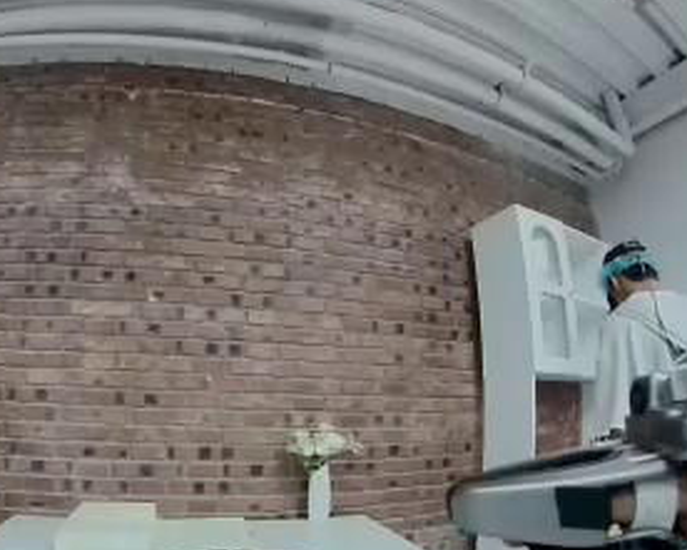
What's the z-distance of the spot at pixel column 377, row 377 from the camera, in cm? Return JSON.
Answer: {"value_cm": 145}
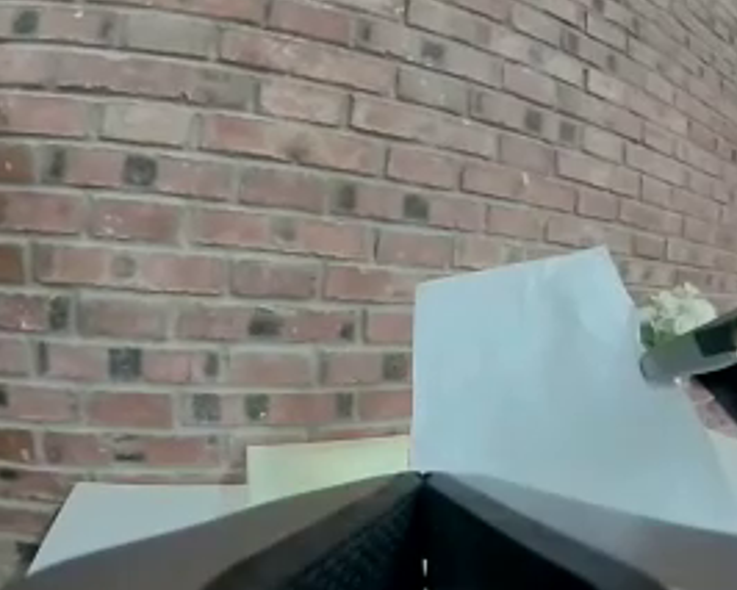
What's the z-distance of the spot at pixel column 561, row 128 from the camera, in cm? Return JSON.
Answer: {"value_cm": 66}
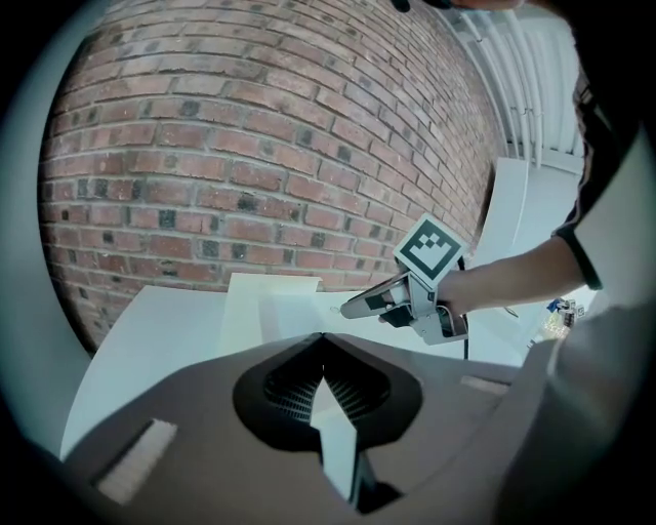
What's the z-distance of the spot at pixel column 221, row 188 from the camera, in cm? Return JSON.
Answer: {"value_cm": 27}
